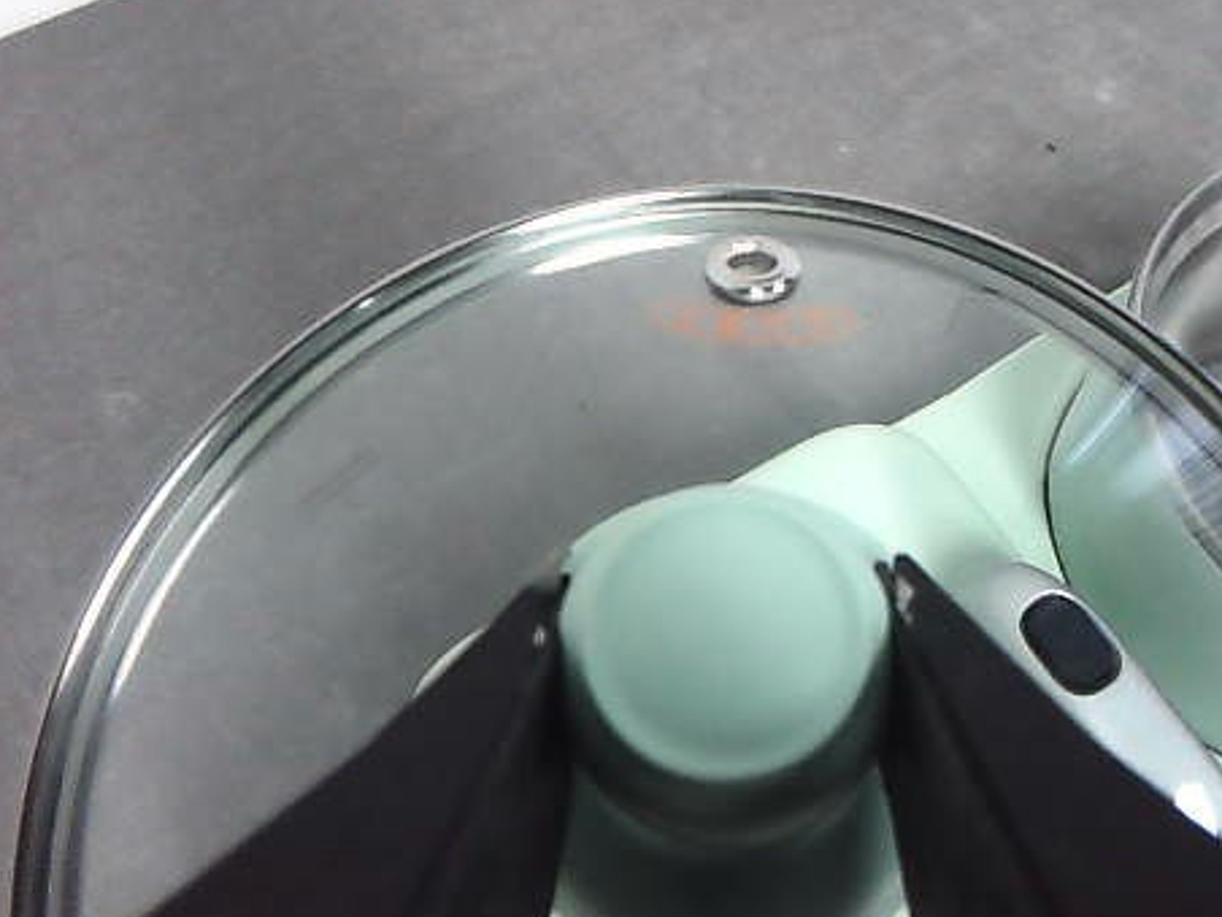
Operator: Which side edge of the image, right or left, would the lid reach if pushed sideways along the longest route out?
Robot: right
Operator: In a copy of this image mirrored top-to-bottom, is the smooth matt mint knob to the left or right of the lid?
Robot: right
